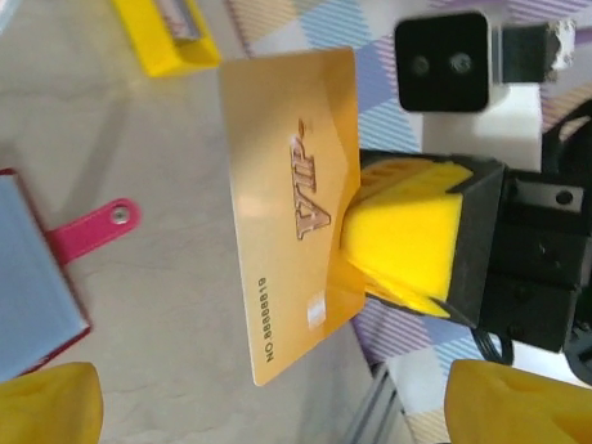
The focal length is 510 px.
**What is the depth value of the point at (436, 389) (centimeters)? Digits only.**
75.3

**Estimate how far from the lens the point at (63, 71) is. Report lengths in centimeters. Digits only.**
34.9

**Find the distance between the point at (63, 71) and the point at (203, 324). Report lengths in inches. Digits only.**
8.5

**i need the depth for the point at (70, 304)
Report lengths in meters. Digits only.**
0.274

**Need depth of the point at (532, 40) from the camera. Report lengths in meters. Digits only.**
0.195

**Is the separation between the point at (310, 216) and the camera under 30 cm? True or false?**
true

